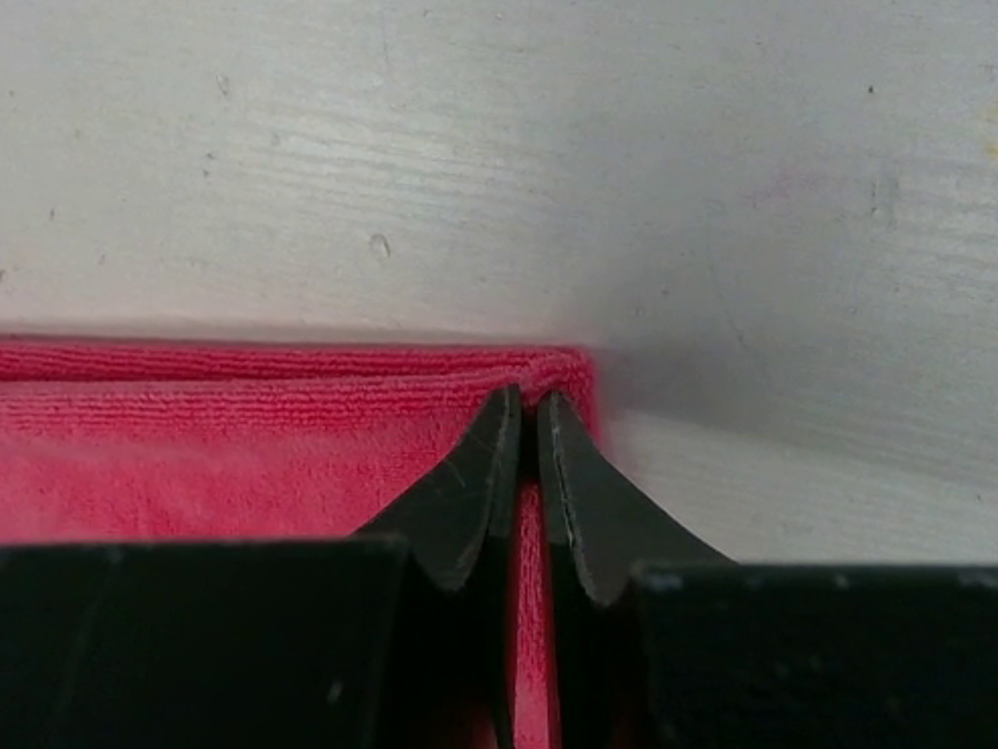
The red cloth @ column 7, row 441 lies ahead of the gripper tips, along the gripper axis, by 1.7 centimeters.
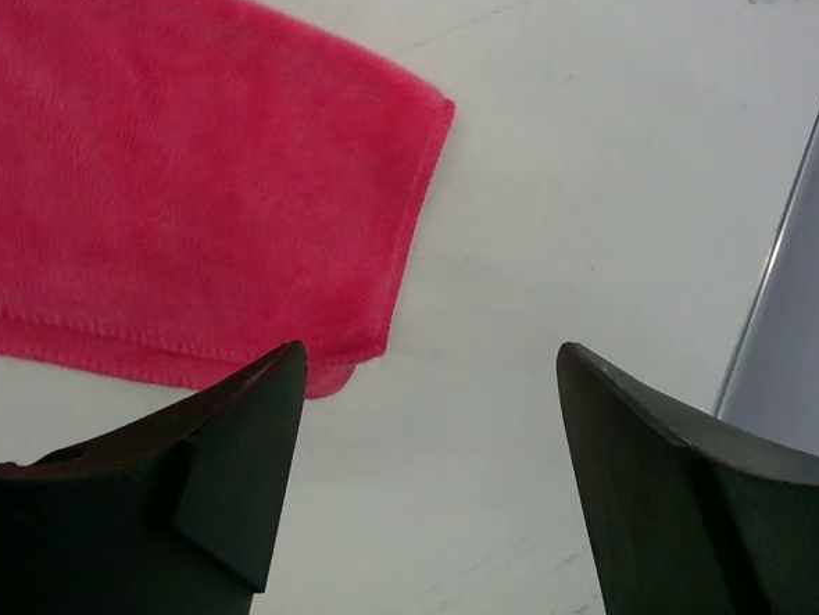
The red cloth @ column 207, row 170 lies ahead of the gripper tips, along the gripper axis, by 8.3 centimeters.
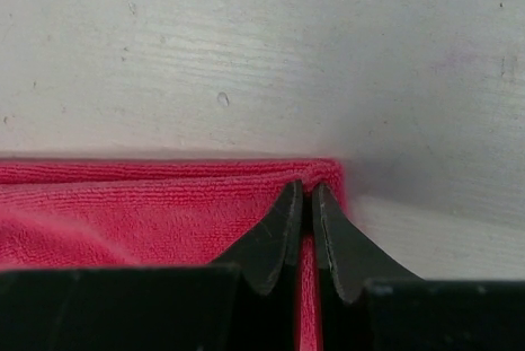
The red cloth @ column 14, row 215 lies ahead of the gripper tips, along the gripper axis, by 1.5 centimeters.
